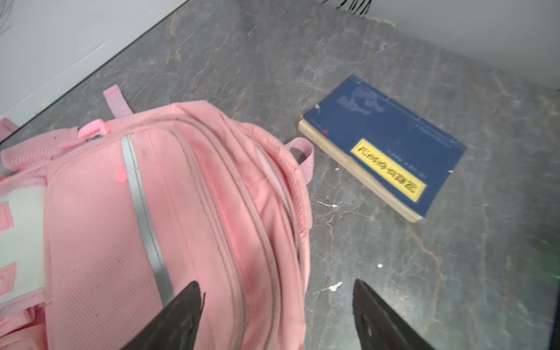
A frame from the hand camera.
Would you say my fingertips are to the left of the yellow label? (Y/N)
=> Y
With the gripper fixed, is moving the book to the right what it would take to align them? (Y/N)
=> N
